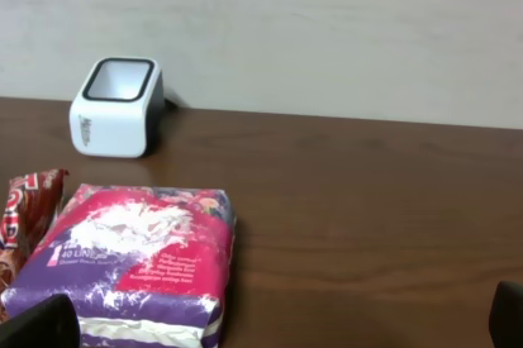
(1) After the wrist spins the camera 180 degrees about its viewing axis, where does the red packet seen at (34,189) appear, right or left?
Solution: right
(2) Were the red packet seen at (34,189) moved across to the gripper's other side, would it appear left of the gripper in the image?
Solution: no
